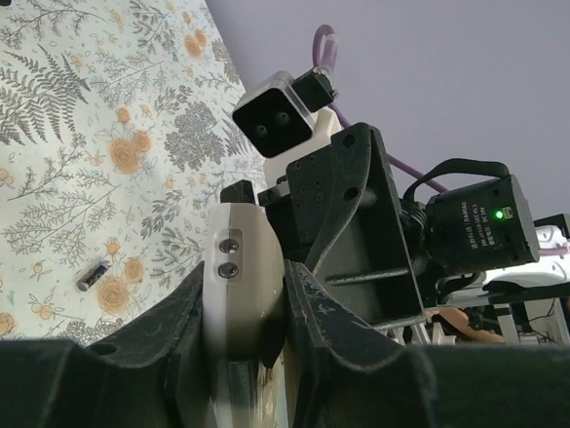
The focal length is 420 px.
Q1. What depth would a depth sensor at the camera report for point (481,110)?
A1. roughly 715 mm

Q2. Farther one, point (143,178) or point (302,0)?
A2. point (302,0)

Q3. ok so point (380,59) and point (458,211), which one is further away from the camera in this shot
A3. point (380,59)

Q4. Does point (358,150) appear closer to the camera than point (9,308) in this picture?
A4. yes

